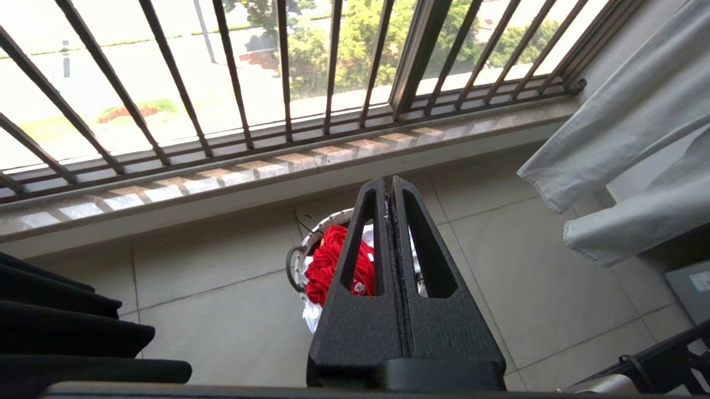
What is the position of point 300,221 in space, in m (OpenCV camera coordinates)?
(-0.220, 0.071, 1.476)

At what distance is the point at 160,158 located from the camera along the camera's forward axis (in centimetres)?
109.3

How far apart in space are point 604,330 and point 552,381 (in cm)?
34.0

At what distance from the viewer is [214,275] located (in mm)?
1343

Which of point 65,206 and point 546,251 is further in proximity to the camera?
point 546,251

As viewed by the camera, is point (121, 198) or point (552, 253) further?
point (552, 253)

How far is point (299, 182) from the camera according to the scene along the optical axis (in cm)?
132.7

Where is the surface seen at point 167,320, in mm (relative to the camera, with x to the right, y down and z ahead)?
(-656, 407, 1260)

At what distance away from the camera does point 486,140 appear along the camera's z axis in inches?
60.77

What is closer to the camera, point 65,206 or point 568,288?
point 65,206

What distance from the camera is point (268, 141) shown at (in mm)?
1212

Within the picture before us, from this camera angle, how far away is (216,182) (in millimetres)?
1198

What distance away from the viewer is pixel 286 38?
0.851m

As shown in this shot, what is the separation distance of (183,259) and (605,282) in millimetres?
1751

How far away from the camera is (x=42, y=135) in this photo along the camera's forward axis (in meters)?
0.923

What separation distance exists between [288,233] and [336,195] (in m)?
0.265

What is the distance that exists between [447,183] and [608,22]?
815mm

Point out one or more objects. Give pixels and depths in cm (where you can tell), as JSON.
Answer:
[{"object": "red shirt", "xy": [333, 261]}, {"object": "basket", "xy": [299, 251], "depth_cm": 105.7}]
